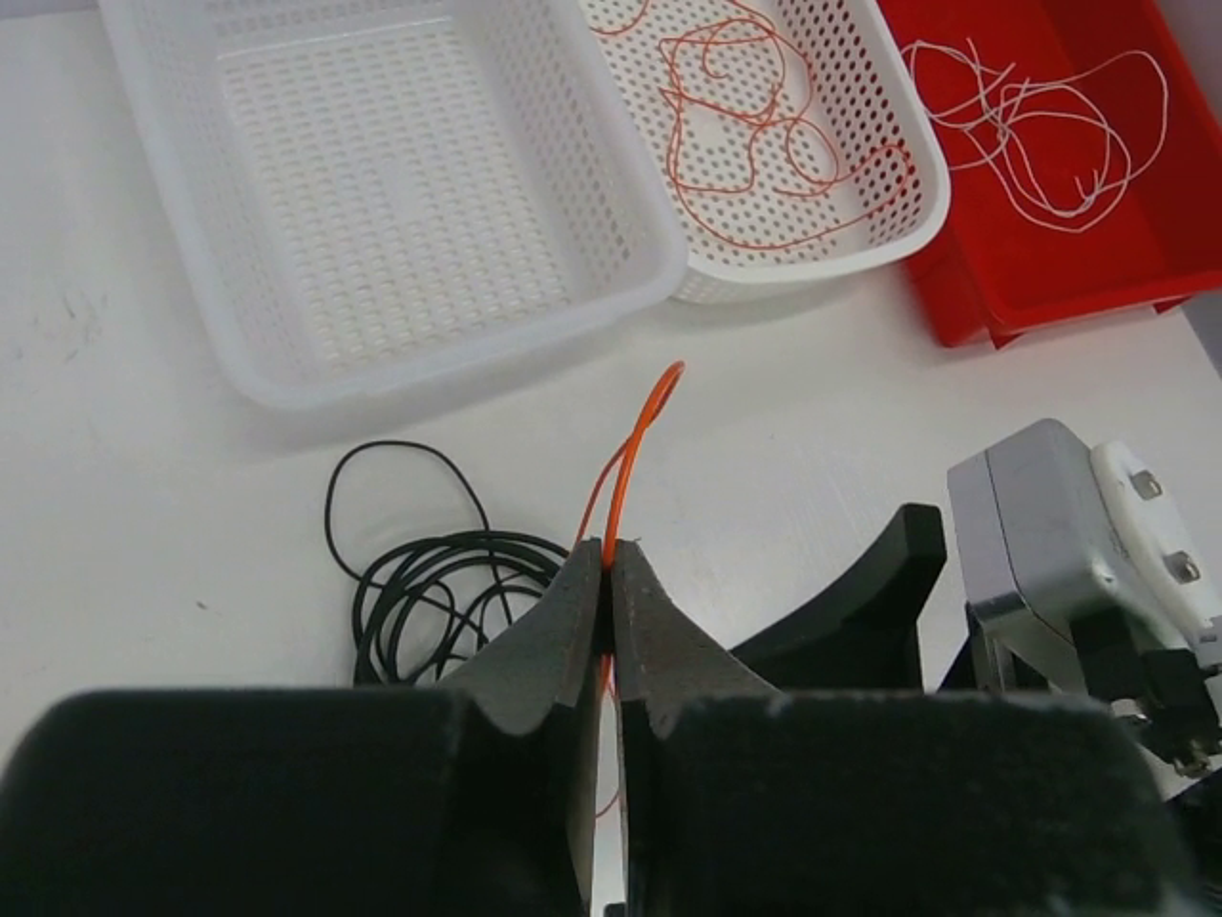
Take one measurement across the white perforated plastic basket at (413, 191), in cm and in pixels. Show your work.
Actual size ≈ 27.0 cm
Edges: (172, 224), (610, 77)
Apparent size = √((610 - 172)² + (224 - 77)²) = 462 px
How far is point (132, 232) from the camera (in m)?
0.484
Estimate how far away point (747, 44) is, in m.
0.623
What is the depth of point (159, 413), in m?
0.458
